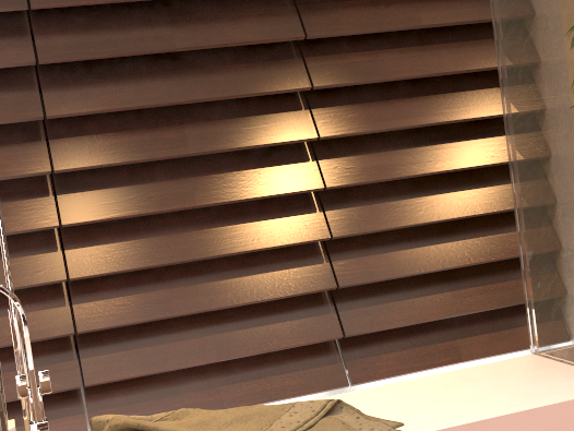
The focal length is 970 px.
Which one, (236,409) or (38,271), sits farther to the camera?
(38,271)

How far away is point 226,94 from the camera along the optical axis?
3.52 m

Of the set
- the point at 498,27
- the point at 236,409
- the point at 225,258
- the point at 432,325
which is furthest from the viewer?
the point at 432,325

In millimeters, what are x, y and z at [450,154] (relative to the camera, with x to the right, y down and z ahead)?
(644, -241, 3822)

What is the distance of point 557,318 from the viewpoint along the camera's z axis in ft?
6.44

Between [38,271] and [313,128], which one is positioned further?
[313,128]

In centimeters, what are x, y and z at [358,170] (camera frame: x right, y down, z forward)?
(27, -17, 370)

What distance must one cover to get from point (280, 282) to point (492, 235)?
3.00ft

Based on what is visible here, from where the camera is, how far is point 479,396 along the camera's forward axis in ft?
5.92

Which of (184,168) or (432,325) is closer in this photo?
(184,168)

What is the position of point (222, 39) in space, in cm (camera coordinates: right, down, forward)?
(-24, -64, 351)

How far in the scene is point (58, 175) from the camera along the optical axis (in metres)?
3.44

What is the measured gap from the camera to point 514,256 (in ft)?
12.7

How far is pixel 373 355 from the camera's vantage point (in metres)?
3.76

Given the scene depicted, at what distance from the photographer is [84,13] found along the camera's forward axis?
3.45 m

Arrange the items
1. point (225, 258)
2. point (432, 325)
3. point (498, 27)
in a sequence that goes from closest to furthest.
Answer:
point (498, 27) → point (225, 258) → point (432, 325)

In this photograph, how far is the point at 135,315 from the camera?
11.3 ft

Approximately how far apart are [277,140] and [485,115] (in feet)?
2.83

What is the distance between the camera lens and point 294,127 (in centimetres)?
362

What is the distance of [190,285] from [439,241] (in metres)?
1.01

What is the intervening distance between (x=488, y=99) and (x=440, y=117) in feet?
0.78

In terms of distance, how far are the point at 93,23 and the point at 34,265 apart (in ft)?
2.89

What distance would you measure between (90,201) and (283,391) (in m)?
1.00
